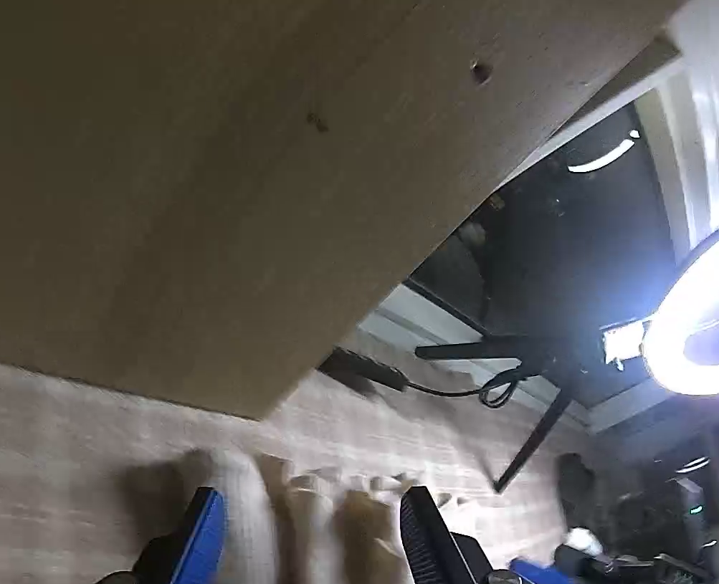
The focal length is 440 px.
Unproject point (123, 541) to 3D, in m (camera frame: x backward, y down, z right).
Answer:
(-0.149, 0.106, -0.103)

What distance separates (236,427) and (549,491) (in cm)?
55.7

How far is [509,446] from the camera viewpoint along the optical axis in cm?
53.6

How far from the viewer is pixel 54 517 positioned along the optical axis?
0.132 metres

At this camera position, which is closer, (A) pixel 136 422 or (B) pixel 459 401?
(A) pixel 136 422

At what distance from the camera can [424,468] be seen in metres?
0.359

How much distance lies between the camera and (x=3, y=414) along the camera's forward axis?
13.8cm

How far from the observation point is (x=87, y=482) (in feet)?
0.501

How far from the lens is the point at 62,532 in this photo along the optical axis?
13.1cm

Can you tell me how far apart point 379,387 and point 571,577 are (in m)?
0.252

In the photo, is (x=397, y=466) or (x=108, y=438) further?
(x=397, y=466)

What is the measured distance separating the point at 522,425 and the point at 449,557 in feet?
1.995

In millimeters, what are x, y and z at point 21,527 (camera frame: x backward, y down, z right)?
(-118, 88, -135)

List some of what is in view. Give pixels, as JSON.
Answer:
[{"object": "pale wooden board", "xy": [105, 146]}]

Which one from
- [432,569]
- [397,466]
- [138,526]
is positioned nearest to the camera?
[432,569]

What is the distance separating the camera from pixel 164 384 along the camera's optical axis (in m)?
0.199

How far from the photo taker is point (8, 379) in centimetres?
14.8
